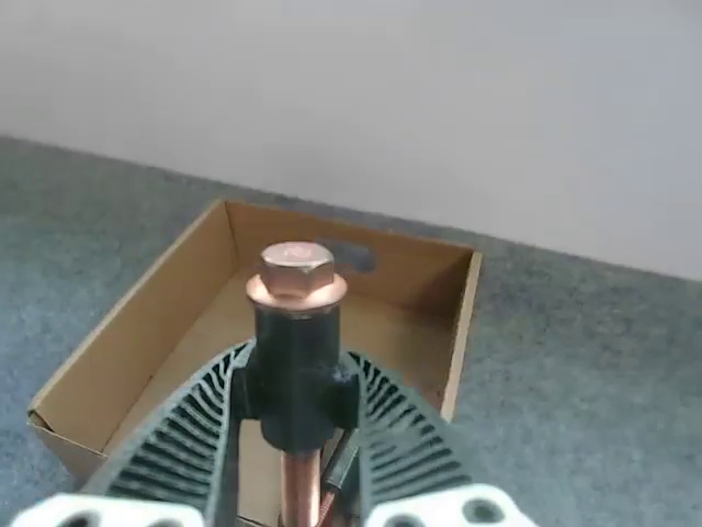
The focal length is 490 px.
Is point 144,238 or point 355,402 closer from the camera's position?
point 355,402

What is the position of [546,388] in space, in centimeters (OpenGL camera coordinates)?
(12.1, -8.1, -32.2)

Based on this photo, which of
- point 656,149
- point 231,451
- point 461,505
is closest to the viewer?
point 461,505

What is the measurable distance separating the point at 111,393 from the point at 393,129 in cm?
27.9

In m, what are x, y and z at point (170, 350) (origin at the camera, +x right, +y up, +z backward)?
(-0.131, -0.060, -0.343)

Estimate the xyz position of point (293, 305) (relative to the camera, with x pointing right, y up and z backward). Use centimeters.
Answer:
(-1.3, -0.8, -9.7)

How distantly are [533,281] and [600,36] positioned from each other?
0.591 ft

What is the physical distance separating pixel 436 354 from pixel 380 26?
0.23 meters

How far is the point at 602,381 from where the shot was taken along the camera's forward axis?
0.32 meters

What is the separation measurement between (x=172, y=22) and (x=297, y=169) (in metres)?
0.16

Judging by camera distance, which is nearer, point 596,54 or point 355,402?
point 355,402

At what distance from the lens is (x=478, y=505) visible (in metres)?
0.08

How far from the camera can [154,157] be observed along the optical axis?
21.38 inches

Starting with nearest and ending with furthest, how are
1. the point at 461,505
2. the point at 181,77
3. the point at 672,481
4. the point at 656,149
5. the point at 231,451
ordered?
1. the point at 461,505
2. the point at 231,451
3. the point at 672,481
4. the point at 656,149
5. the point at 181,77

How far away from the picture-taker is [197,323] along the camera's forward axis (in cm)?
36.5

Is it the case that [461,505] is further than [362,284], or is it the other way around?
[362,284]

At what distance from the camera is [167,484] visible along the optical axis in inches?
3.14

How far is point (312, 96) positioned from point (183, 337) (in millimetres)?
219

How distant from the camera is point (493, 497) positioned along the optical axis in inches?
3.00

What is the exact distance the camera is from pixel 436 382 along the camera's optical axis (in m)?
0.33

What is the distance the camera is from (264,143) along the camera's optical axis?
1.534 ft

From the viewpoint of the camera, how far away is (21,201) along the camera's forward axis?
50.7cm

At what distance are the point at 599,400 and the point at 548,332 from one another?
5.9 cm
